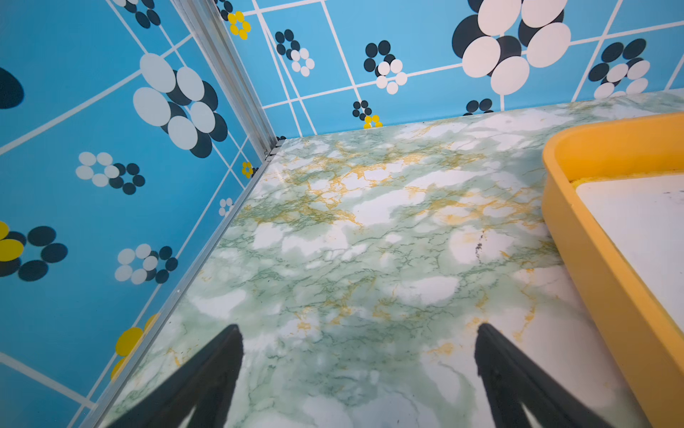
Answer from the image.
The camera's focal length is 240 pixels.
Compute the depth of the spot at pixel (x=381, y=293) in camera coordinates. about 22.4 centimetres
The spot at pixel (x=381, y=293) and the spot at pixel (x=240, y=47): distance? about 45.2 centimetres
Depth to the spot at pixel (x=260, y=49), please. about 42.1 centimetres
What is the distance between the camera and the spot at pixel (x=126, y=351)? about 26.0 centimetres
